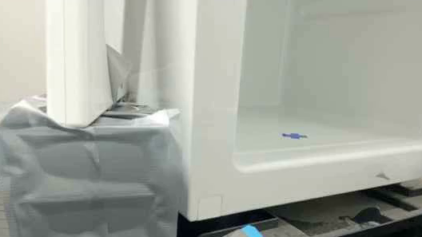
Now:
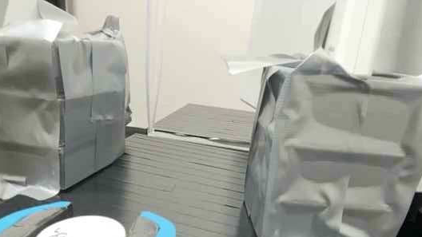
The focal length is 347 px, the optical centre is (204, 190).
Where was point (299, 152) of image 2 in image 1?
[39, 207]
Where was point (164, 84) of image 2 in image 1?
hidden
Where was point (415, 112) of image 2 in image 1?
[148, 152]
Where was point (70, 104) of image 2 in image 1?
out of view
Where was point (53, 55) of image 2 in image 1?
out of view
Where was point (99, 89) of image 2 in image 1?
out of view
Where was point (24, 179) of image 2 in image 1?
out of view
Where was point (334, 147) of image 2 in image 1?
[78, 196]
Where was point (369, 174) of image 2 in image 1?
[126, 216]
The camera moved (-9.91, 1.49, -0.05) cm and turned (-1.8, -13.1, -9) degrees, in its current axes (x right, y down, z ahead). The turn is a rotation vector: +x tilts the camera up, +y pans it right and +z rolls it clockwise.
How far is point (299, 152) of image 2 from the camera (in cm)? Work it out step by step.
Same point in image 1: (39, 207)
Lens distortion: small
Without the rotation = (39, 207) rotated by (1.8, 13.1, 9) degrees = (128, 177)
Shift in x = 128 − 299 = -171 px
Pixels from centre = 128 − 204 = -76 px
Depth = (focal length × move right − pixels from centre × move ahead) / shift = (347 × (-9.91) − (-76) × (-0.05)) / (-171) = (-3438.77 − 3.8) / (-171) = -3442.57 / (-171) = 20.1 cm
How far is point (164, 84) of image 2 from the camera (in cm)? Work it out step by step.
Same point in image 1: hidden, so can't triangulate
Depth ≈ 105.0 cm
